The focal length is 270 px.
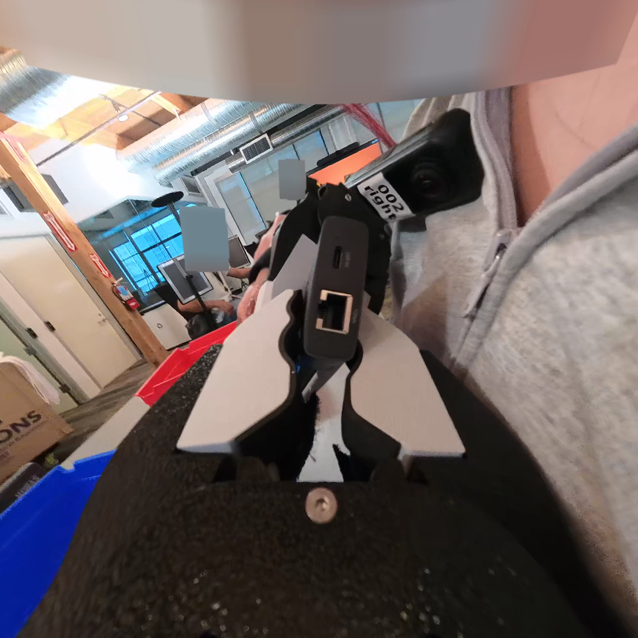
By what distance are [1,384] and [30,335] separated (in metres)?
4.786

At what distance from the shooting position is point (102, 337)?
4.364 m

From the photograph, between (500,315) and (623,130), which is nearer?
(623,130)

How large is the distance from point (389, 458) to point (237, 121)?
5.888 meters

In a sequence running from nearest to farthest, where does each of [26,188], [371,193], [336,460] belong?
[371,193]
[336,460]
[26,188]

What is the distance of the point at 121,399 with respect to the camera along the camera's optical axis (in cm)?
326.5

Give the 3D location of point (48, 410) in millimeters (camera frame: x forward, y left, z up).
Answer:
(2518, 2543, -864)

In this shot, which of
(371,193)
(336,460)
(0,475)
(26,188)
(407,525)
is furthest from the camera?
(26,188)

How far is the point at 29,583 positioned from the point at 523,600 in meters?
0.471

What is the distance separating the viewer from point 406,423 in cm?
6.8

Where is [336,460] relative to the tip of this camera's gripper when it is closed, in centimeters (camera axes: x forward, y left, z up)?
(15.3, -1.9, -16.6)

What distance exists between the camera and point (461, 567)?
4.2 cm

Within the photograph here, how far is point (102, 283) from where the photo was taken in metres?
3.176

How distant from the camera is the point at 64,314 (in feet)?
12.969

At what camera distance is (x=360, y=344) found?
0.313ft

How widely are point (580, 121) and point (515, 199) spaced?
3.7cm

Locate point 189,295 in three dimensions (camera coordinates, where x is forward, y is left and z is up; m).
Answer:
(1.965, 0.948, 0.172)

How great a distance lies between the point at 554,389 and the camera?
66 millimetres

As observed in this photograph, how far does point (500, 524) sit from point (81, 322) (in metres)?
5.509

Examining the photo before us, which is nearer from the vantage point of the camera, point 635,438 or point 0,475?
point 635,438

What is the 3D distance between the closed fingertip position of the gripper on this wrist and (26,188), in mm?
4318

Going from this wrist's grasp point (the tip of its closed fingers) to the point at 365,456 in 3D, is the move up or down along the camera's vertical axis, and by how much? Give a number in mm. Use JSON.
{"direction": "down", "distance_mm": 48}

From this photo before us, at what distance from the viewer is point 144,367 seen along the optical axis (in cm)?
423.9

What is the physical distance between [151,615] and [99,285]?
410.3 centimetres

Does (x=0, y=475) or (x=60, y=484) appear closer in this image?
(x=60, y=484)

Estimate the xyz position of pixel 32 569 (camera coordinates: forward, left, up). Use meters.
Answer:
(0.284, 0.305, -0.266)

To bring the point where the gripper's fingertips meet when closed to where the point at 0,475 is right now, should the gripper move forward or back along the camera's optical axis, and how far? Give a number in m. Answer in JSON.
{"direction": "forward", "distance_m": 1.829}
